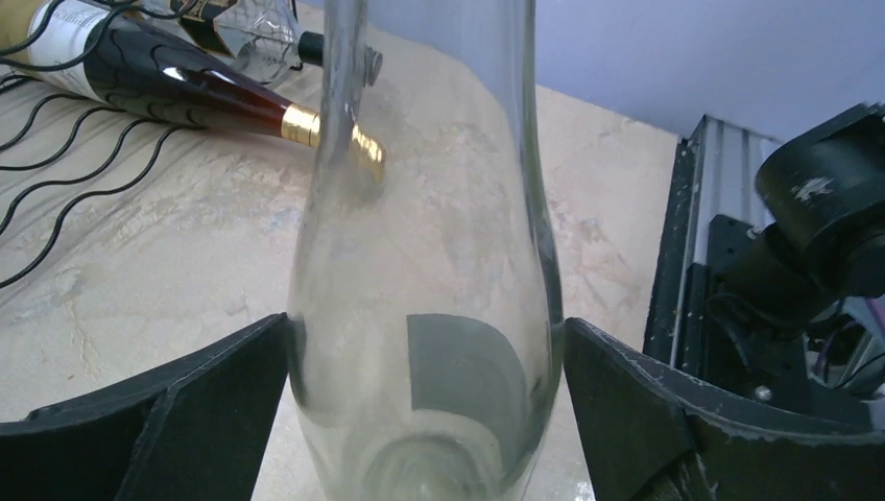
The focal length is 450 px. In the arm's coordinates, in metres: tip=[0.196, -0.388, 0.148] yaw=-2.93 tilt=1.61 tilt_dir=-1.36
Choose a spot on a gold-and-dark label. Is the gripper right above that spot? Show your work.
Gold-and-dark label: pixel (197, 21)
Spot straight below the gripper: (404, 469)
Error right in the picture ~ -0.214 m
Error up in the picture ~ 0.343 m
Picture right, in the arm's axes = (cos(yaw), sin(yaw)) = (cos(-2.93), sin(-2.93)) = (-0.978, -0.210)
Picture up, in the arm's axes = (-sin(yaw), cos(yaw)) = (0.210, -0.978)
Move = error right * picture right + error up * picture up = -0.214 * (-0.978, -0.210) + 0.343 * (0.210, -0.978) = (0.281, -0.291) m
Target = tip + move = (0.196, -0.388) + (0.281, -0.291) = (0.477, -0.679) m
Length of the move = sqrt(0.281**2 + (-0.291)**2) = 0.405 m
Lined up (within 0.02 m)? 0.405 >= 0.02, so no
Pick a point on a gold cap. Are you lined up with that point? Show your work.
Gold cap: pixel (300, 129)
Spot straight below the gripper: (404, 469)
Error right in the picture ~ -0.103 m
Error up in the picture ~ 0.237 m
Picture right, in the arm's axes = (cos(yaw), sin(yaw)) = (cos(-2.93), sin(-2.93)) = (-0.978, -0.210)
Picture up, in the arm's axes = (-sin(yaw), cos(yaw)) = (0.210, -0.978)
Move = error right * picture right + error up * picture up = -0.103 * (-0.978, -0.210) + 0.237 * (0.210, -0.978) = (0.151, -0.210) m
Target = tip + move = (0.196, -0.388) + (0.151, -0.210) = (0.347, -0.598) m
Length of the move = sqrt(0.151**2 + (-0.210)**2) = 0.259 m
Lined up (within 0.02 m)? 0.259 >= 0.02, so no
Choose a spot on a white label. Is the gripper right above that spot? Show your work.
White label: pixel (60, 44)
Spot straight below the gripper: (404, 469)
Error right in the picture ~ -0.291 m
Error up in the picture ~ 0.273 m
Picture right, in the arm's axes = (cos(yaw), sin(yaw)) = (cos(-2.93), sin(-2.93)) = (-0.978, -0.210)
Picture up, in the arm's axes = (-sin(yaw), cos(yaw)) = (0.210, -0.978)
Move = error right * picture right + error up * picture up = -0.291 * (-0.978, -0.210) + 0.273 * (0.210, -0.978) = (0.342, -0.206) m
Target = tip + move = (0.196, -0.388) + (0.342, -0.206) = (0.538, -0.594) m
Length of the move = sqrt(0.342**2 + (-0.206)**2) = 0.399 m
Lined up (within 0.02 m)? 0.399 >= 0.02, so no
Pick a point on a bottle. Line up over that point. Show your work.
Bottle: pixel (145, 73)
Spot straight below the gripper: (404, 469)
Error right in the picture ~ -0.228 m
Error up in the picture ~ 0.265 m
Picture right, in the arm's axes = (cos(yaw), sin(yaw)) = (cos(-2.93), sin(-2.93)) = (-0.978, -0.210)
Picture up, in the arm's axes = (-sin(yaw), cos(yaw)) = (0.210, -0.978)
Move = error right * picture right + error up * picture up = -0.228 * (-0.978, -0.210) + 0.265 * (0.210, -0.978) = (0.279, -0.211) m
Target = tip + move = (0.196, -0.388) + (0.279, -0.211) = (0.475, -0.599) m
Length of the move = sqrt(0.279**2 + (-0.211)**2) = 0.350 m
Lined up before the move (within 0.02 m)? 0.350 >= 0.02, so no
